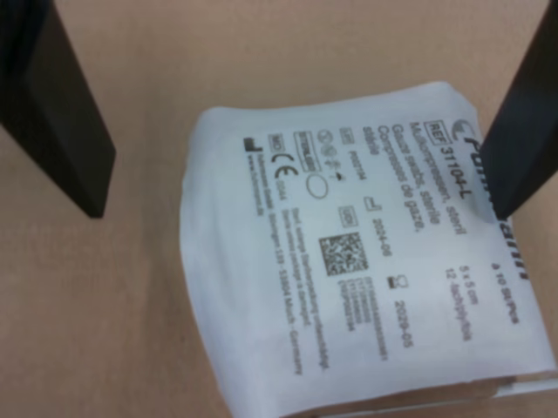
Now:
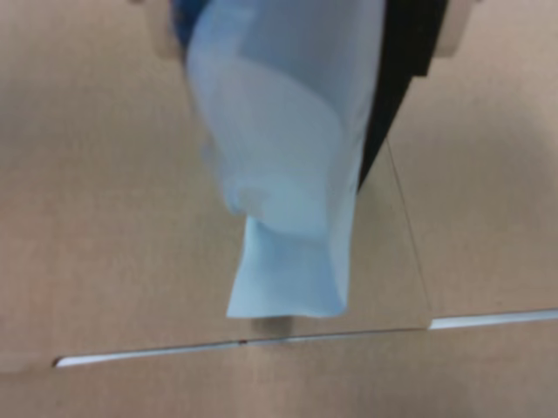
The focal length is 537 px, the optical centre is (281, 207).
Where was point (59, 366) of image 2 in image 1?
out of view
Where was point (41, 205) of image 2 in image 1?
[112, 281]
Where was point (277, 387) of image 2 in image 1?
out of view
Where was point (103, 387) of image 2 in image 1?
out of view
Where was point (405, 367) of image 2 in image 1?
out of view
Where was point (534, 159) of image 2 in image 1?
out of view
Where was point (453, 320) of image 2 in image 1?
[517, 386]
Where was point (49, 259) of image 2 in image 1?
[124, 336]
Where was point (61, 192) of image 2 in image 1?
[130, 267]
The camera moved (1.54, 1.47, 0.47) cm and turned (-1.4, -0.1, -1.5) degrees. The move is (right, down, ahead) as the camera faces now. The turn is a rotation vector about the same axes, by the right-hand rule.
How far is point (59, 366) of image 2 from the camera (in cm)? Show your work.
In image 1: out of view, so can't triangulate
Depth ≈ 11.3 cm
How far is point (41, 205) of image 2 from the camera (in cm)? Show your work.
In image 1: (112, 281)
Lens distortion: small
With the camera's turn undone = (112, 281) rotated by (1.4, 0.1, 1.5) degrees = (112, 263)
Shift in x = 112 − 41 = 71 px
Pixels from centre = 112 − 281 = -169 px
Depth = (focal length × move right − pixels from centre × move ahead) / shift = (537 × 1.54 − (-169) × 0.47) / 71 = (826.98 − (-79.43)) / 71 = 906.41 / 71 = 12.8 cm
